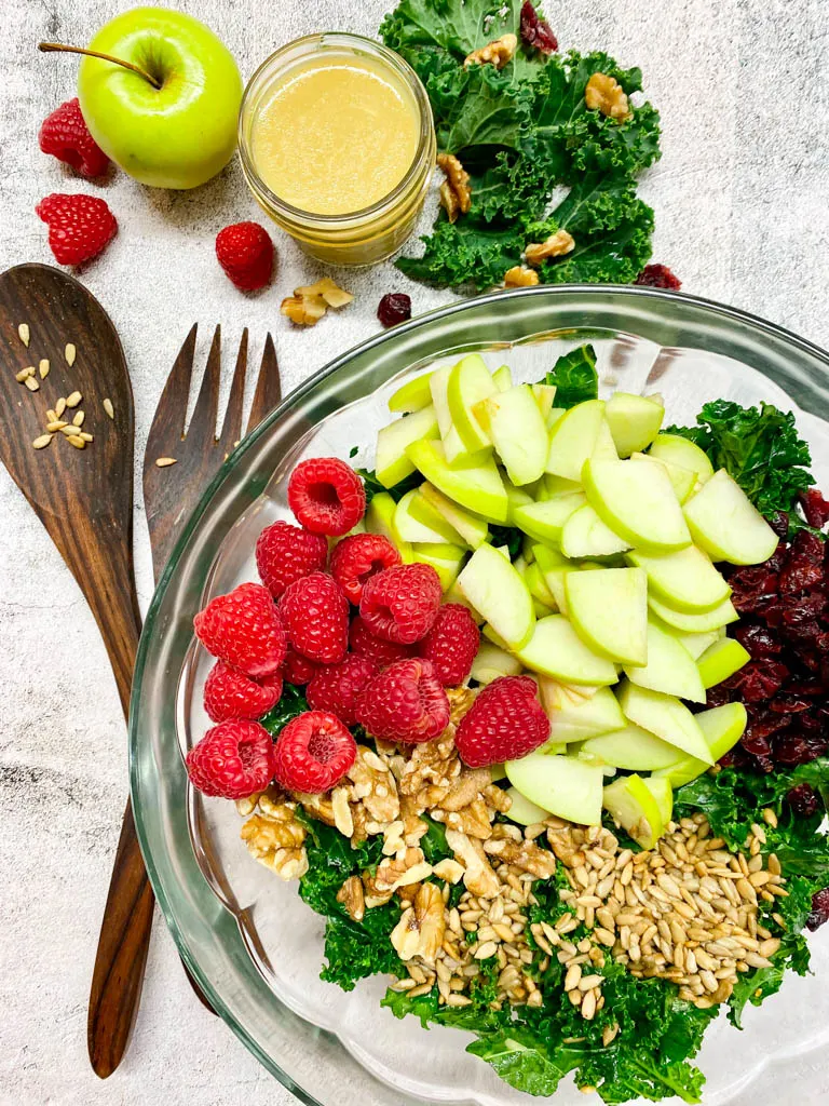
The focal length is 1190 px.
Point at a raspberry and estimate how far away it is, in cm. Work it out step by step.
Location: (502, 723)
Endpoints: (463, 761), (537, 689)
Span in the image = sqrt((537 - 463)**2 + (761 - 689)**2) = 103 px
Real span ~ 2.9 cm
Distance from the camera = focal length * real span / span in the image = 1190 * 2.9 / 103 = 33.5 cm
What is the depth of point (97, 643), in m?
0.426
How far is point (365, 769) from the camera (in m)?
0.354
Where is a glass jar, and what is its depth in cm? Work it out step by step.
Location: (369, 220)
Endpoints: (314, 35), (367, 262)
Span in the image = sqrt((367 - 314)**2 + (262 - 35)**2) = 233 px
Real span ~ 7.9 cm
Distance from the camera = focal length * real span / span in the image = 1190 * 7.9 / 233 = 40.3 cm
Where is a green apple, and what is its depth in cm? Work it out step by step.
Location: (164, 111)
Endpoints: (126, 12), (196, 185)
Span in the image = sqrt((196 - 126)**2 + (185 - 12)**2) = 187 px
Real span ~ 6.3 cm
Distance from the camera = focal length * real span / span in the image = 1190 * 6.3 / 187 = 40.1 cm
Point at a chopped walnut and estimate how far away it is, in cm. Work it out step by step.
Location: (421, 926)
Endpoints: (410, 959), (434, 884)
Span in the image = sqrt((434 - 410)**2 + (959 - 884)**2) = 79 px
Real span ~ 2.3 cm
Distance from the camera = focal length * real span / span in the image = 1190 * 2.3 / 79 = 34.6 cm
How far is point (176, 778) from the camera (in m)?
0.379
